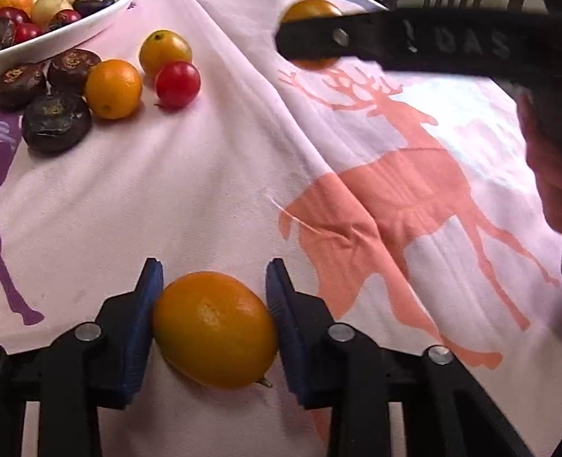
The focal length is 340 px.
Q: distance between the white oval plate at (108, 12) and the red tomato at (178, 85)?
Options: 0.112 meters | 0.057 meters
0.112 meters
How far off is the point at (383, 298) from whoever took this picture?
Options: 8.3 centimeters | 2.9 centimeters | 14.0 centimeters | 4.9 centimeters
14.0 centimeters
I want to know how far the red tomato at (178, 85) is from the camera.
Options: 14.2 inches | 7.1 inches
7.1 inches
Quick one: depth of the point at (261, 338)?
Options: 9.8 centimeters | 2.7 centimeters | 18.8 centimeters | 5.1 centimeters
9.8 centimeters
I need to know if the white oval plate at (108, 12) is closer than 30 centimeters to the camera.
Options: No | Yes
Yes
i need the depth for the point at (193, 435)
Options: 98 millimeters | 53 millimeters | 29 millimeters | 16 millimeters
98 millimeters
